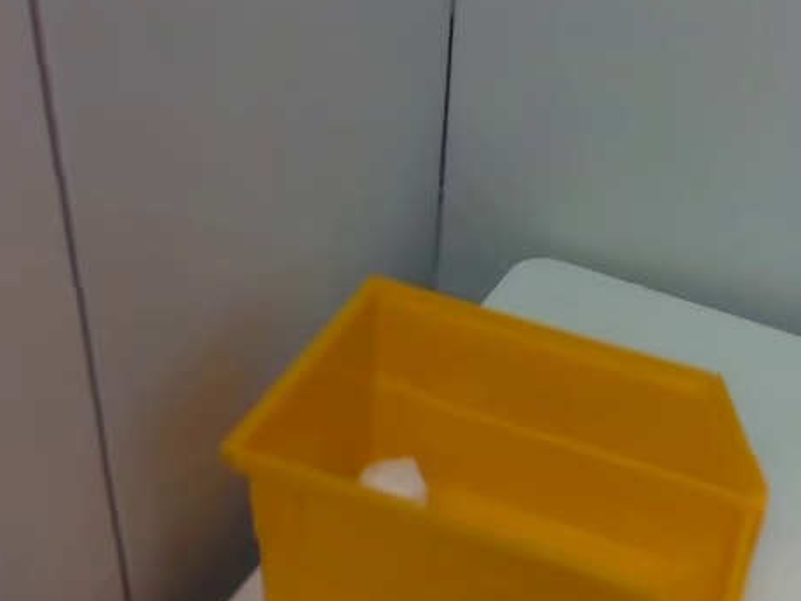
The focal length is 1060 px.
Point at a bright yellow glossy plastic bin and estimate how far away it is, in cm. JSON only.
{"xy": [610, 594], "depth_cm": 39.7}
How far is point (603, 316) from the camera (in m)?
0.735
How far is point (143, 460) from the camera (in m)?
0.473
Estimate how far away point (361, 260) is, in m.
0.675
